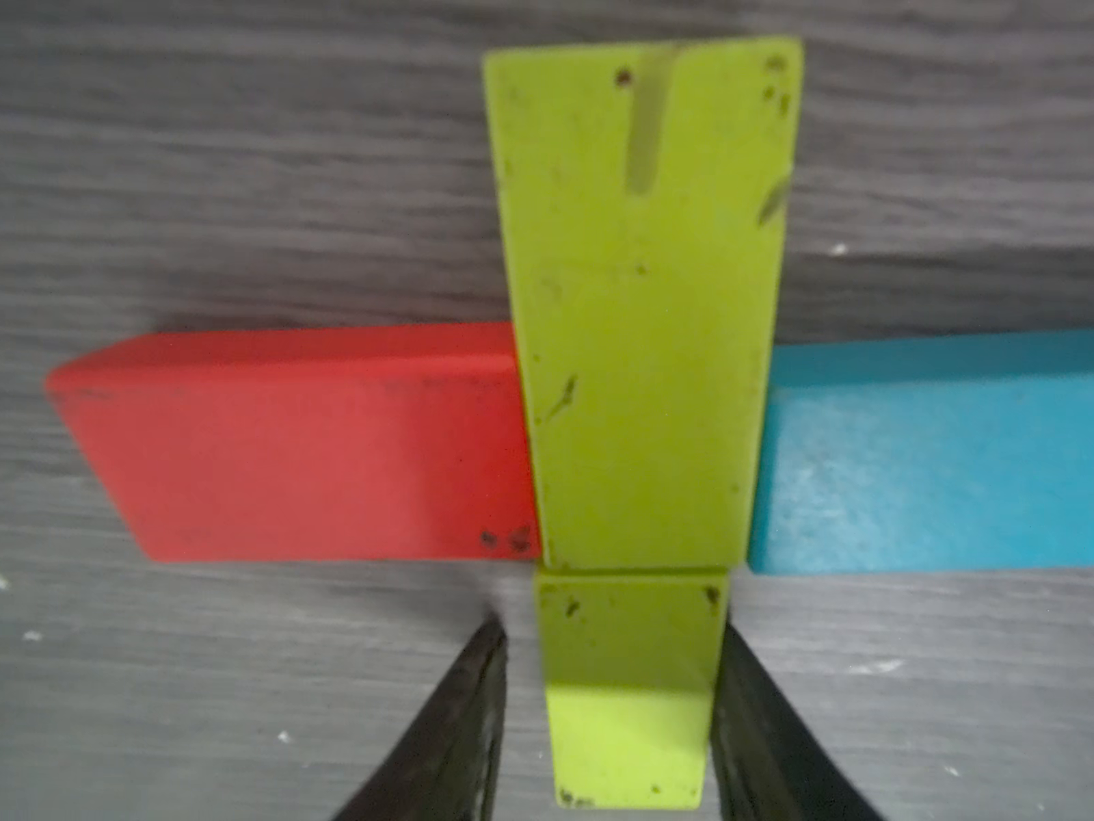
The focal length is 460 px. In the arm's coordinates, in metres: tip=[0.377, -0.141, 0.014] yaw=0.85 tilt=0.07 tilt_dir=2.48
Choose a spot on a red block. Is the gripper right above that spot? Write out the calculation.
Red block: pixel (297, 448)
Spot straight below the gripper: (596, 655)
Offset right in the image: about -0.039 m
Offset up in the image: about 0.054 m
Image right, in the arm's axes = (cos(yaw), sin(yaw)) = (cos(0.85), sin(0.85)) = (0.660, 0.751)
Image up, in the arm's axes = (-sin(yaw), cos(yaw)) = (-0.751, 0.660)
Move = offset right * image right + offset up * image up = -0.039 * (0.660, 0.751) + 0.054 * (-0.751, 0.660) = (-0.066, 0.006) m
New position = tip + move = (0.377, -0.141) + (-0.066, 0.006) = (0.311, -0.135) m
Distance to move = sqrt((-0.066)^2 + 0.006^2) = 0.066 m
Lined up (within 0.02 m)? 0.066 >= 0.02, so no
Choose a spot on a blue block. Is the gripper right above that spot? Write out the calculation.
Blue block: pixel (958, 455)
Spot straight below the gripper: (596, 655)
Offset right in the image: about 0.047 m
Offset up in the image: about 0.054 m
Image right, in the arm's axes = (cos(yaw), sin(yaw)) = (cos(0.85), sin(0.85)) = (0.660, 0.751)
Image up, in the arm's axes = (-sin(yaw), cos(yaw)) = (-0.751, 0.660)
Move = offset right * image right + offset up * image up = 0.047 * (0.660, 0.751) + 0.054 * (-0.751, 0.660) = (-0.010, 0.071) m
New position = tip + move = (0.377, -0.141) + (-0.010, 0.071) = (0.367, -0.070) m
Distance to move = sqrt((-0.010)^2 + 0.071^2) = 0.072 m
Lined up (within 0.02 m)? 0.072 >= 0.02, so no
